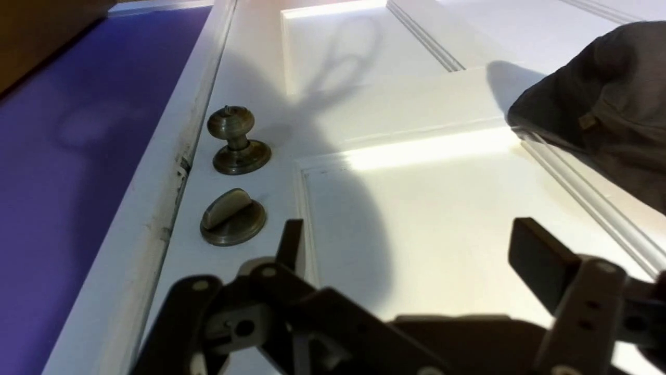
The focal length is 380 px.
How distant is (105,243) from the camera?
1.092 feet

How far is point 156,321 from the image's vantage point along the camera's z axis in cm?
9.4

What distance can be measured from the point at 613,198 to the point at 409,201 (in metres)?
0.188

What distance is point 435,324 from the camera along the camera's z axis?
9.5 cm

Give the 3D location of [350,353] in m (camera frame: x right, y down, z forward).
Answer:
(0.003, 0.034, 0.078)

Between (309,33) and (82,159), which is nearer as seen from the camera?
(82,159)

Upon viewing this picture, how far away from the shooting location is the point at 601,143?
14.56 inches

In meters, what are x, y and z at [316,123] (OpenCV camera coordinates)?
(-0.025, -0.089, 0.515)

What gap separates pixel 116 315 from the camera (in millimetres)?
275

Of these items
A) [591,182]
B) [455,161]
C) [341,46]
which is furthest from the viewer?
[341,46]

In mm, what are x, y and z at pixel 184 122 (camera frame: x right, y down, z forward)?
(-200, -89, 507)

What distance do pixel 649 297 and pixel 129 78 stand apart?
790 mm

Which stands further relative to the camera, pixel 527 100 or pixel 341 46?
pixel 341 46

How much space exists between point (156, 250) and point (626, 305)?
13.23 inches

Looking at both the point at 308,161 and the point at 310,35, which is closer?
the point at 308,161

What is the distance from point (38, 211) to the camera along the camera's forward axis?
419mm

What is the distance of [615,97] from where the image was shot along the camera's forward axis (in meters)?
0.331

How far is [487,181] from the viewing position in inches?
16.27

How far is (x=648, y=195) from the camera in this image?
0.340 meters

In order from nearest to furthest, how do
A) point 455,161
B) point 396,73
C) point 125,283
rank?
point 125,283 → point 455,161 → point 396,73

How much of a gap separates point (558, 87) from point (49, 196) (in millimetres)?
594

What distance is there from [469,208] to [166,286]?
291 mm

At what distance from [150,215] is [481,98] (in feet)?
1.446
